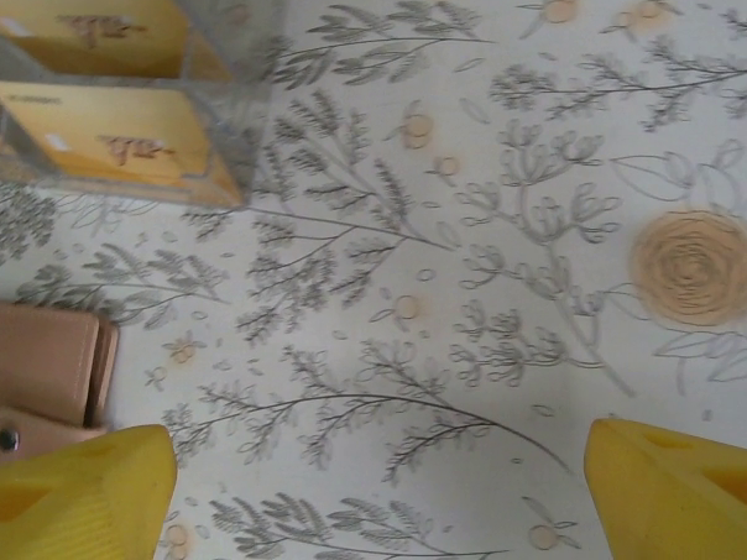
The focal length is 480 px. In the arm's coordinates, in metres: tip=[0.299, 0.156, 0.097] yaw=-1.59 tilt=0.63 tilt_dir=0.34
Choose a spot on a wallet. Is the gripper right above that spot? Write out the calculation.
Wallet: pixel (45, 361)
Spot straight below the gripper: (437, 395)
Gap right in the image ≈ -0.159 m
Gap up in the image ≈ 0.014 m
Image right, in the arm's axes = (cos(yaw), sin(yaw)) = (cos(-1.59), sin(-1.59)) = (-0.019, -1.000)
Image up, in the arm's axes = (-sin(yaw), cos(yaw)) = (1.000, -0.019)
Move = gap right × image right + gap up × image up = -0.159 × (-0.019, -1.000) + 0.014 × (1.000, -0.019) = (0.017, 0.159) m
New position = tip + move = (0.299, 0.156) + (0.017, 0.159) = (0.316, 0.315) m
Distance to move = √(0.017² + 0.159²) = 0.160 m
Lined up (within 0.02 m)? 0.160 ≥ 0.02, so no
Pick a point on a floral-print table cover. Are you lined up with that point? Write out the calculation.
Floral-print table cover: pixel (377, 355)
Spot straight below the gripper: (437, 395)
Gap right in the image ≈ -0.021 m
Gap up in the image ≈ 0.015 m
Image right, in the arm's axes = (cos(yaw), sin(yaw)) = (cos(-1.59), sin(-1.59)) = (-0.019, -1.000)
Image up, in the arm's axes = (-sin(yaw), cos(yaw)) = (1.000, -0.019)
Move = gap right × image right + gap up × image up = -0.021 × (-0.019, -1.000) + 0.015 × (1.000, -0.019) = (0.015, 0.021) m
New position = tip + move = (0.299, 0.156) + (0.015, 0.021) = (0.314, 0.177) m
Distance to move = √(0.015² + 0.021²) = 0.026 m
Lined up (within 0.02 m)? 0.026 ≥ 0.02, so no
